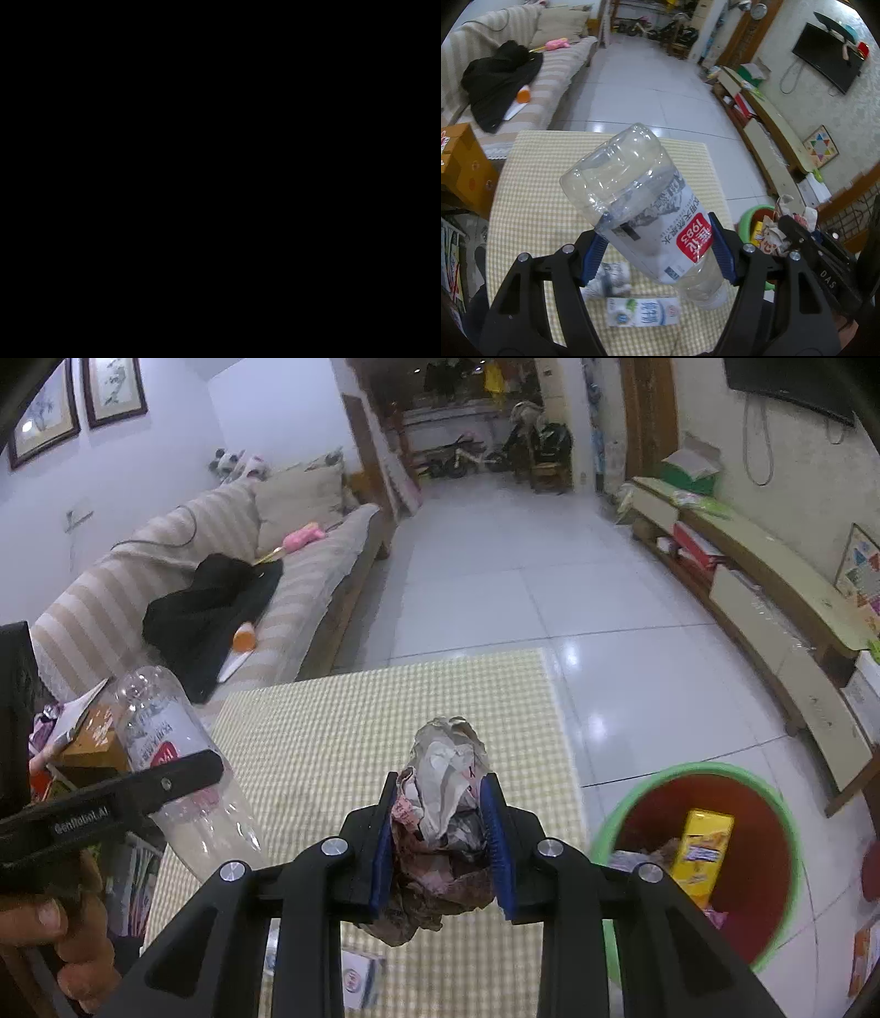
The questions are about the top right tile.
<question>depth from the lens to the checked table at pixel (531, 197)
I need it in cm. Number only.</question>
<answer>26.3</answer>
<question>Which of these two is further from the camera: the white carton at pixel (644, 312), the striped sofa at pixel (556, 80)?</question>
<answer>striped sofa</answer>
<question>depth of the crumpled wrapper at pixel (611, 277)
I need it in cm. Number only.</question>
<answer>19.7</answer>
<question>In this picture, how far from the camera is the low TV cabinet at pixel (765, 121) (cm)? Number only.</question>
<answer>120.1</answer>
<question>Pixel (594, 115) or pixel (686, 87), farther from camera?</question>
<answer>pixel (686, 87)</answer>
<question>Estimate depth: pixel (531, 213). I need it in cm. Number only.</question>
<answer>24.6</answer>
